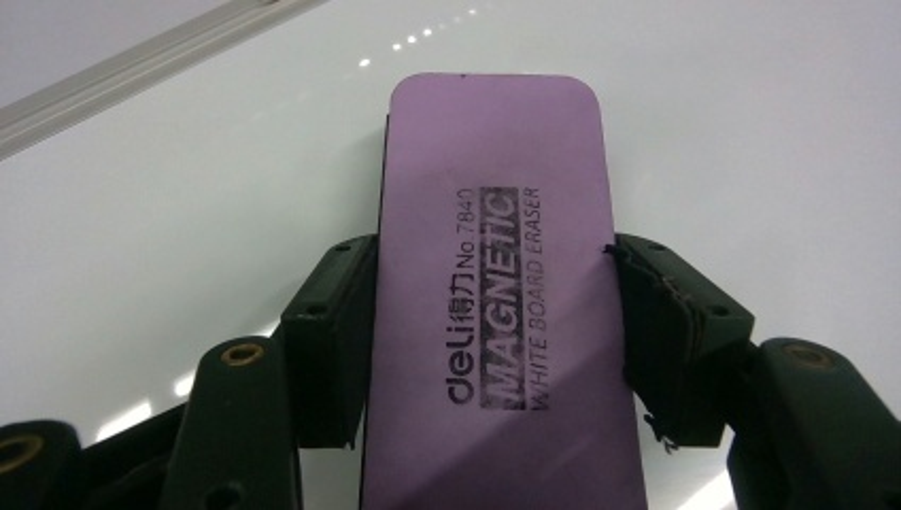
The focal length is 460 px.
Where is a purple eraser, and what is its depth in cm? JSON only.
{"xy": [502, 430], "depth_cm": 7.7}
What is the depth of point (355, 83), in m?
0.148
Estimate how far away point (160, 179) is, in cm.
13.7
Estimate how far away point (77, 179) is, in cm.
13.7
